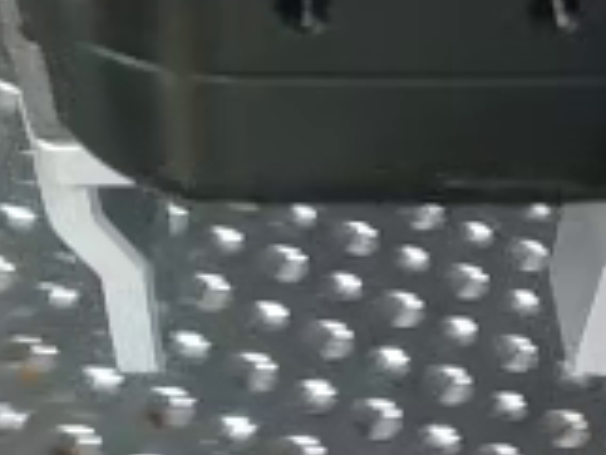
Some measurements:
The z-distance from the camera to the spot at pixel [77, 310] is 0.22 m.
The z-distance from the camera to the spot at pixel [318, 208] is 0.26 m.
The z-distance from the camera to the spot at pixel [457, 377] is 0.24 m.
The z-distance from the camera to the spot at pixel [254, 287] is 0.24 m.
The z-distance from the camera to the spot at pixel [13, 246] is 0.23 m.
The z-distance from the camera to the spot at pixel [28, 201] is 0.23 m.
